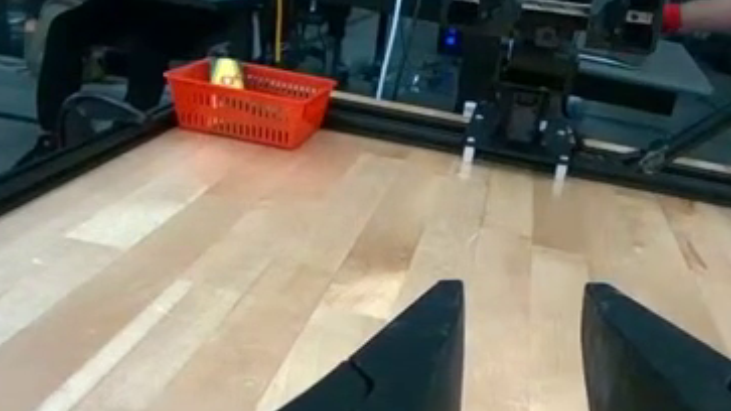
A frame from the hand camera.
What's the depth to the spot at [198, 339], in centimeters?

It's about 39.4 cm away.

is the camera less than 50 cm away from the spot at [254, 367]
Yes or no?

Yes.

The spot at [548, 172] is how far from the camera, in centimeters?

Estimated at 74.4 cm.

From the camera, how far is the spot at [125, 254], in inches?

Its depth is about 18.5 in.

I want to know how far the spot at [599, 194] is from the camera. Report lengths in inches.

Close to 27.3 in.

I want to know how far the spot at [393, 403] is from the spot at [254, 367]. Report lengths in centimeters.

Roughly 32.4 cm.

